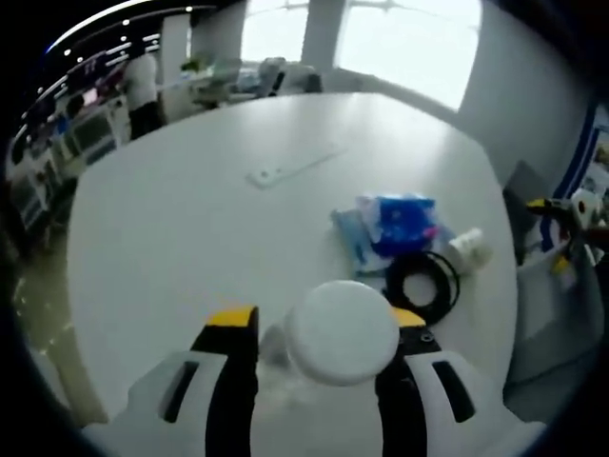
Determine whether the flat white strip at (296, 167) is positioned farther from the camera than the pack at (400, 223). Format: JSON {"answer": true}
Find the distance between point (259, 207) and the camera. In cm, please. Format: JSON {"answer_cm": 32.4}
camera distance: point (228, 137) less than point (412, 112)? Format: JSON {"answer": true}
Tell me whether point (216, 251) is closer to the camera than point (332, 131). Format: JSON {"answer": true}
Which is more close to camera, point (297, 248) or point (296, 53)? Format: JSON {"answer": "point (297, 248)"}
Distance from point (216, 251) to the pack at (400, 223)? In cm, please. Format: JSON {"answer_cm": 27.5}
